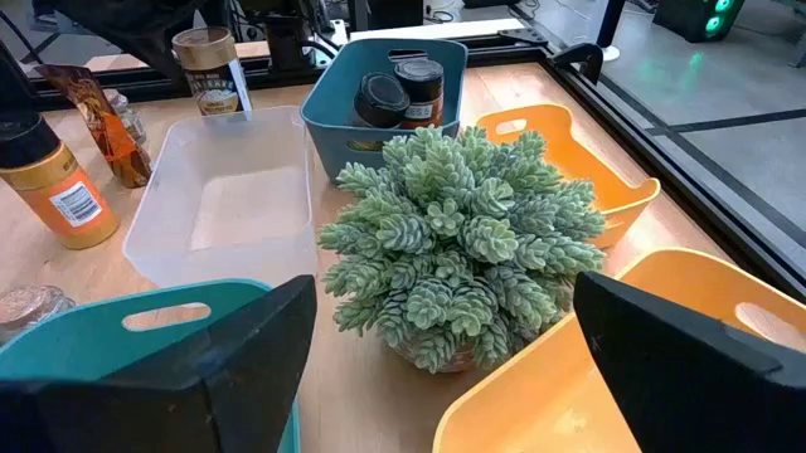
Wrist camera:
If the robot picked up the green spiky plant located at 466,228, would it need to carry it left or right to reach the amber packet located at 73,81?

left

Tell me whether the green spiky plant located at 466,228 has to head closer to the camera or farther from the camera to reach the amber packet located at 73,81.

farther

Does the black cap located at 29,140 sit left of your fingertips?

yes

